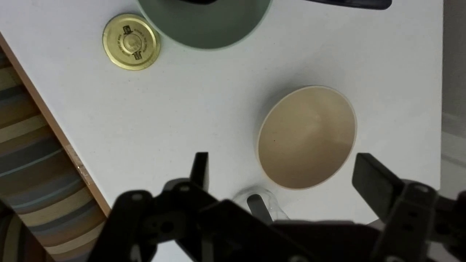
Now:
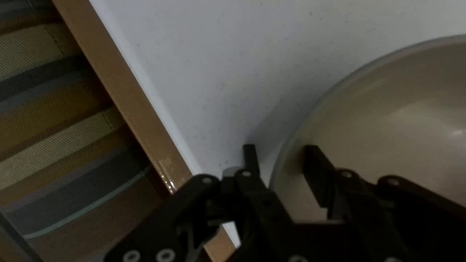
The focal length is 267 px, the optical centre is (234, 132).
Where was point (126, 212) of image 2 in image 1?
[45, 170]
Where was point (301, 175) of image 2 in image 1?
moved
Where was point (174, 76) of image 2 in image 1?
[65, 110]
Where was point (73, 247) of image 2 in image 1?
[12, 186]
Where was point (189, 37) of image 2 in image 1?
[73, 94]
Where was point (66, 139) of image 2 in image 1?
[11, 129]
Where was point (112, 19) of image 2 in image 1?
[34, 84]
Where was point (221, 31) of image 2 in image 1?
[89, 92]
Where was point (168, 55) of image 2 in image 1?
[62, 101]
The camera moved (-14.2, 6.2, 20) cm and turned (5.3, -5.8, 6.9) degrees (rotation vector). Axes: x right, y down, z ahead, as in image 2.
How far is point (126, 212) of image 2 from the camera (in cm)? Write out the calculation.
Match in image 1: (45, 170)
Lens distortion: small
Corrected for the turn = (45, 170) rotated by (-5.3, 5.8, -6.9) degrees = (87, 212)
Disparity in x = 87 − 126 = -39 px
Pixels from centre = 87 − 234 = -147 px
Depth = (focal length × move right − pixels from centre × move ahead) / disparity = (267 × (-14.2) − (-147) × 20) / (-39) = (-3791.4 − (-2940)) / (-39) = -851.4 / (-39) = 21.8 cm
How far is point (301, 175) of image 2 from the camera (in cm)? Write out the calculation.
Match in image 1: it moved, so can't triangulate
Estimated depth ≈ 16.4 cm
